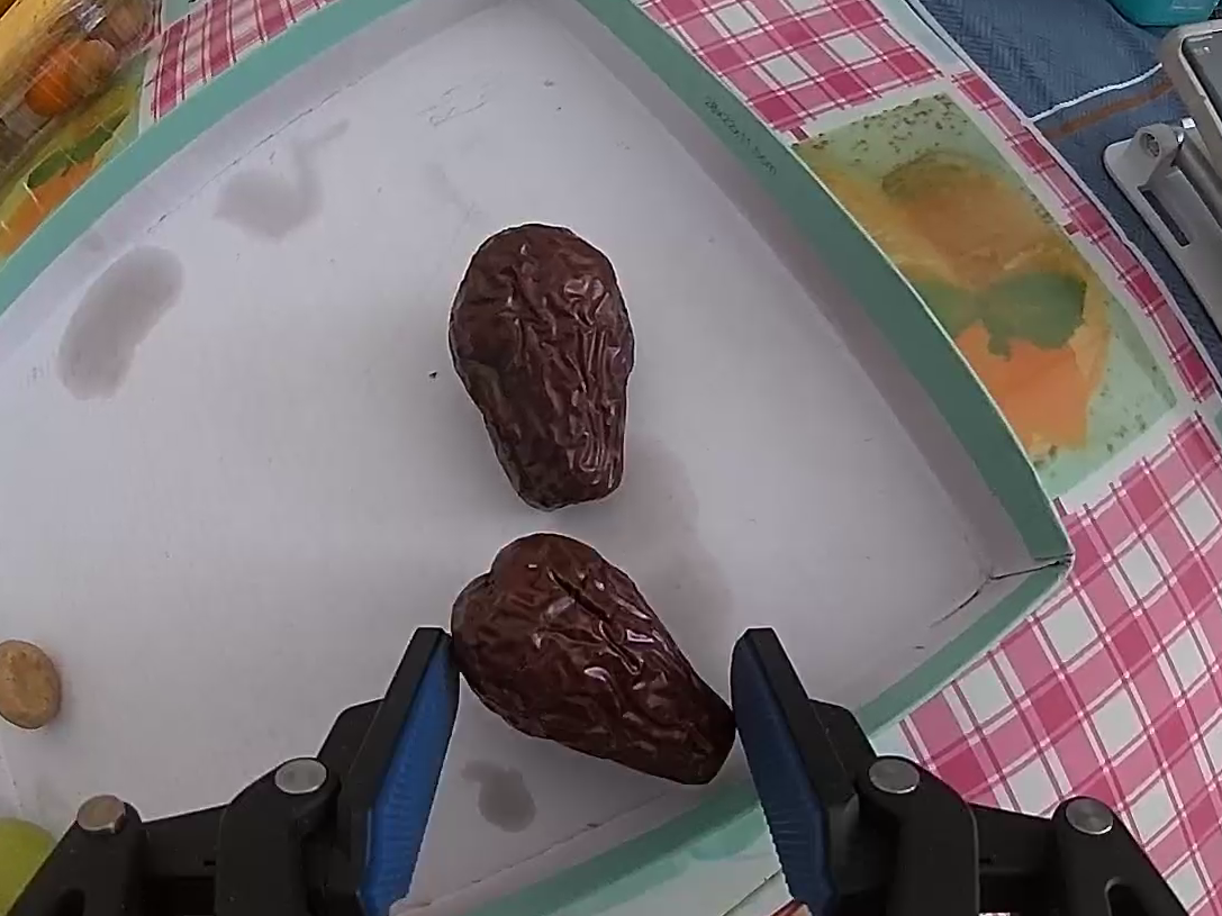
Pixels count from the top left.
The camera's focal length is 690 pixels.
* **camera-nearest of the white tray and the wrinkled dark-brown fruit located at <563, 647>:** The wrinkled dark-brown fruit.
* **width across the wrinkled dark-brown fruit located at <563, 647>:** 29 millimeters.
